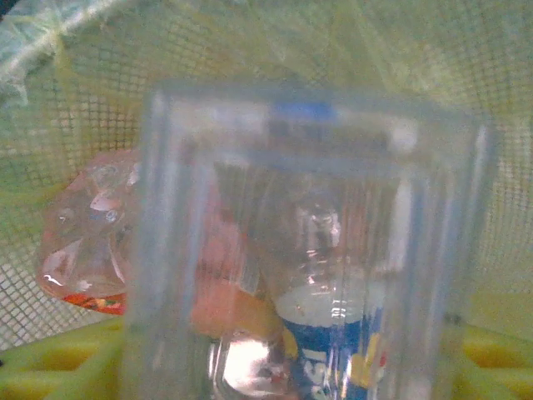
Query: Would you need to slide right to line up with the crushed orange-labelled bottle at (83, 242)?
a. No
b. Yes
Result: a
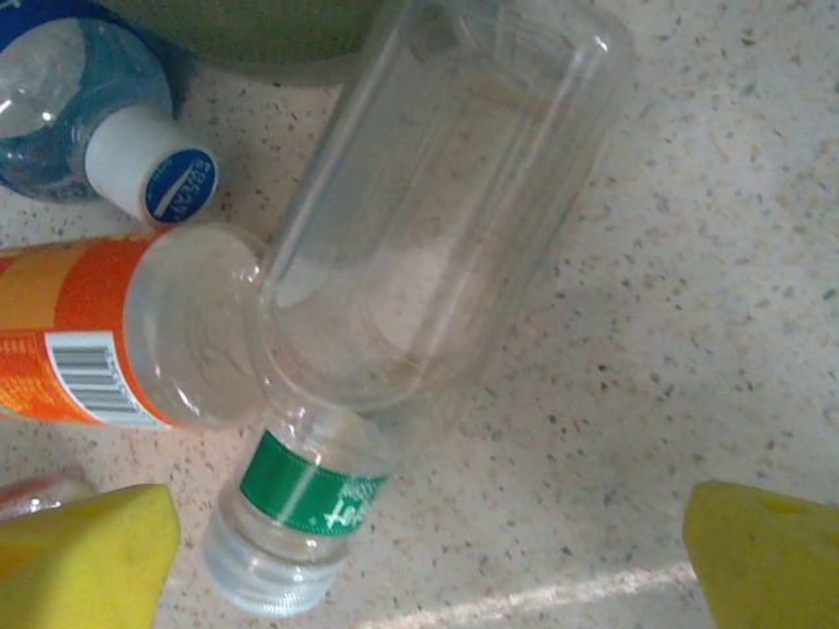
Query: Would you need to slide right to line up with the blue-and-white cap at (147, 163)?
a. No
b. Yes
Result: a
